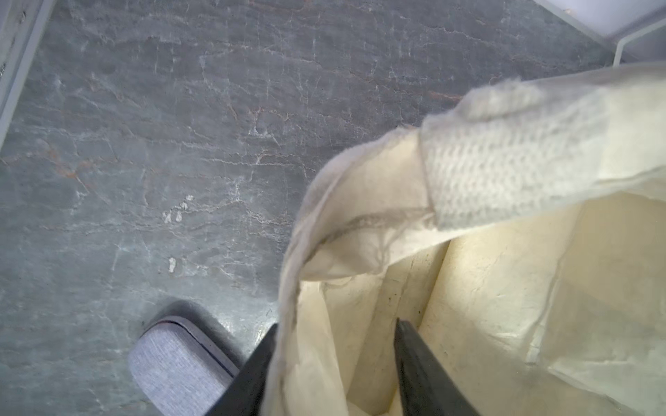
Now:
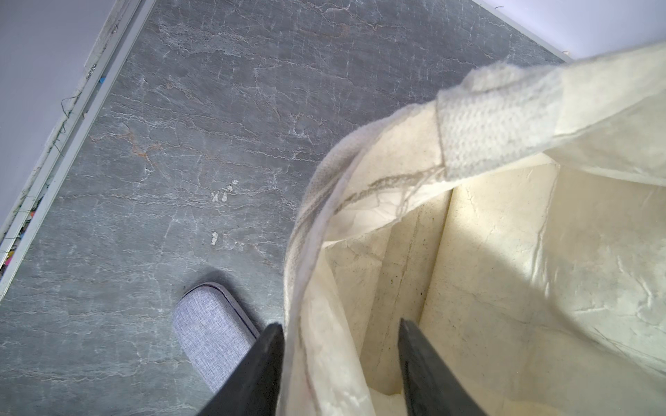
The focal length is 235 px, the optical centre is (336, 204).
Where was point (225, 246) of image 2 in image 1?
[185, 272]
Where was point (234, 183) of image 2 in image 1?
[189, 199]
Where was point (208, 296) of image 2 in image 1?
[167, 335]
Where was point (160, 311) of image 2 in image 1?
[118, 352]
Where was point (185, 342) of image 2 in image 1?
[146, 387]
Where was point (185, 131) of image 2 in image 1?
[121, 142]
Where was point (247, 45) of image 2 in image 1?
[188, 28]
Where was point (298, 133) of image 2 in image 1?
[261, 133]
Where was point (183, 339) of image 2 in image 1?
[144, 385]
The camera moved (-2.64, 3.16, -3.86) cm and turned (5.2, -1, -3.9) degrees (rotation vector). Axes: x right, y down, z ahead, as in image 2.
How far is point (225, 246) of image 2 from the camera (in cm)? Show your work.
Same point in image 1: (185, 272)
Lens distortion: small
Corrected for the turn = (185, 272) rotated by (-5.2, 1, 3.9) degrees = (181, 284)
Disparity in x = 181 - 225 = -44 px
Pixels from centre = 181 - 336 = -155 px
Depth = (focal length · move right - pixels from centre · move ahead) / disparity = (235 · (-2.64) - (-155) · (-3.86)) / (-44) = (-620.4 - 598.3) / (-44) = -1218.7 / (-44) = 27.7 cm
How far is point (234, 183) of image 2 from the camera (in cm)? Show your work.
Same point in image 1: (189, 199)
Lens distortion: small
Corrected for the turn = (189, 199) rotated by (-5.2, 1, 3.9) degrees = (195, 211)
Disparity in x = 195 - 234 = -39 px
Pixels from centre = 195 - 336 = -141 px
Depth = (focal length · move right - pixels from centre · move ahead) / disparity = (235 · (-2.64) - (-141) · (-3.86)) / (-39) = (-620.4 - 544.26) / (-39) = -1164.66 / (-39) = 29.9 cm
